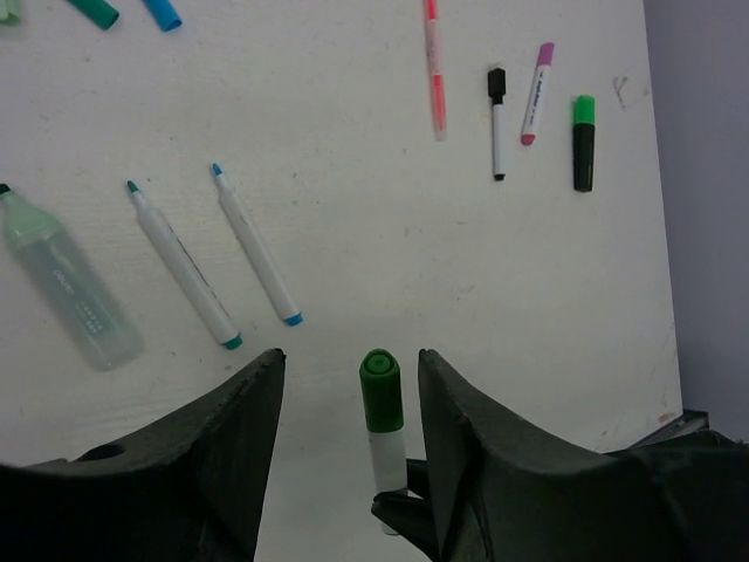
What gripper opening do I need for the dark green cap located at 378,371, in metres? approximately 0.012 metres
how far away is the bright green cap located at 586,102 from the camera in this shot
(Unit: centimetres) approximately 50.3 centimetres
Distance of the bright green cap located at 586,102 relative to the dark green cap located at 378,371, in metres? approximately 0.486 metres
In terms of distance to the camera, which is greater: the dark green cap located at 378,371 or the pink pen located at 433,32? the pink pen
